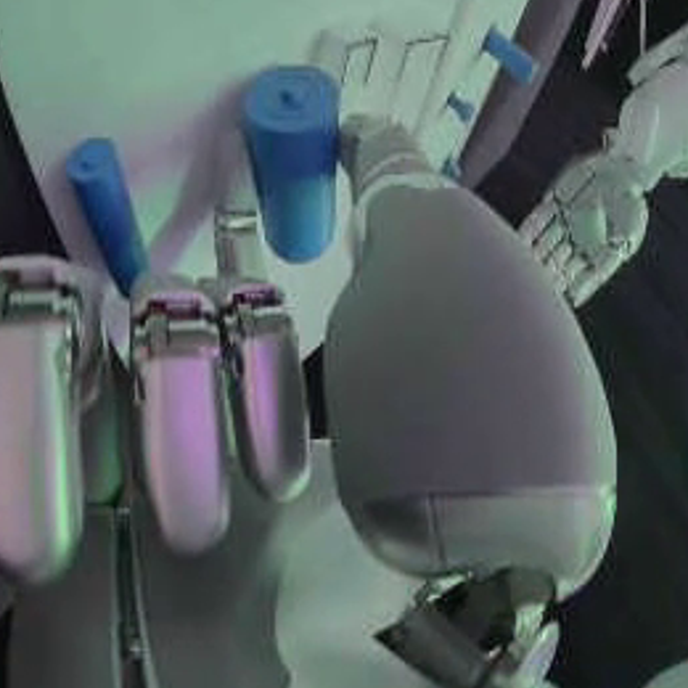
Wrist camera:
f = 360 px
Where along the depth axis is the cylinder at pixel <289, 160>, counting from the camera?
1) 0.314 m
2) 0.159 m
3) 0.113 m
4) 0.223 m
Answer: 3
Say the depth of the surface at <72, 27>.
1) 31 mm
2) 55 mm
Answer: 2
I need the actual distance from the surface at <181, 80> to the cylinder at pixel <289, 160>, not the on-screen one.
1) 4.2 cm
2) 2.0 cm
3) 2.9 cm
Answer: 1
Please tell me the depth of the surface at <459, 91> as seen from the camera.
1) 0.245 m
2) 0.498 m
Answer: 1
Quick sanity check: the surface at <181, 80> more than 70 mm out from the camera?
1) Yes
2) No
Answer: 1
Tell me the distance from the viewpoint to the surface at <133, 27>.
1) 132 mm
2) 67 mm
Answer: 2
